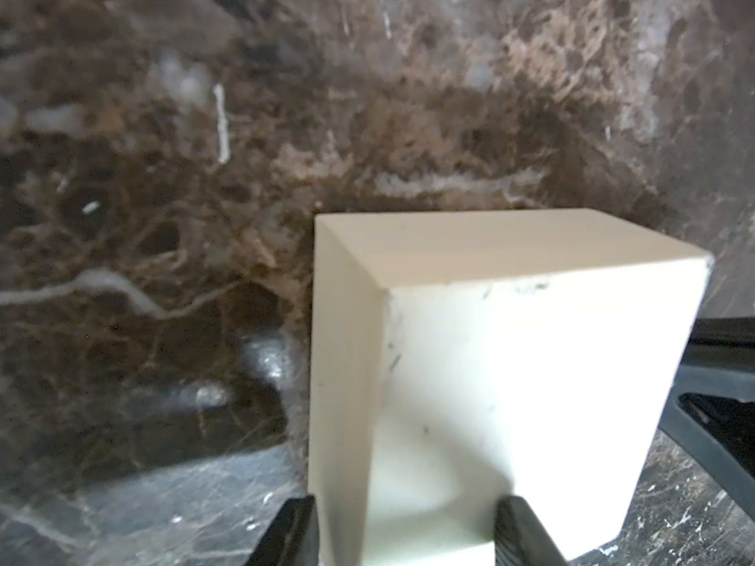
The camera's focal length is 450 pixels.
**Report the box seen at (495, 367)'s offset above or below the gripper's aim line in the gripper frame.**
Move 1.5 inches up.

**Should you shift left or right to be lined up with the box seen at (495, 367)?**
That's right.

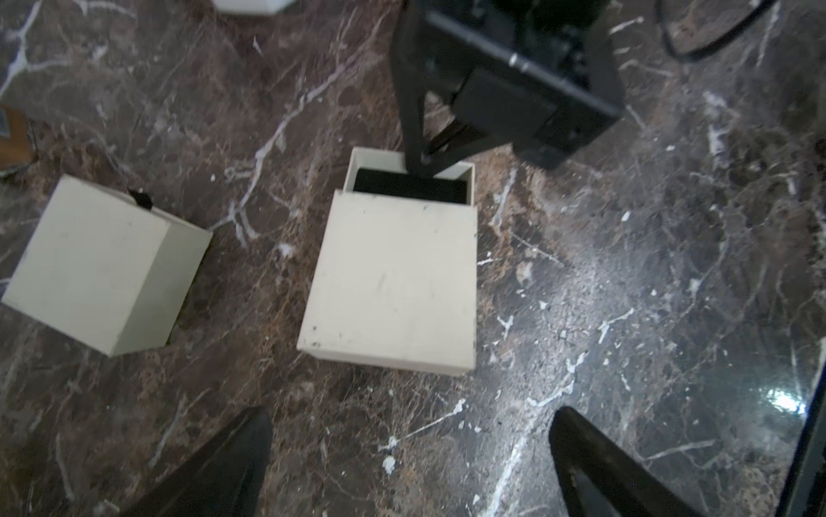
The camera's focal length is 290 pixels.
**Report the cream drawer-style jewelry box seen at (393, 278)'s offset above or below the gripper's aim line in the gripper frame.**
Move 0.7 inches up.

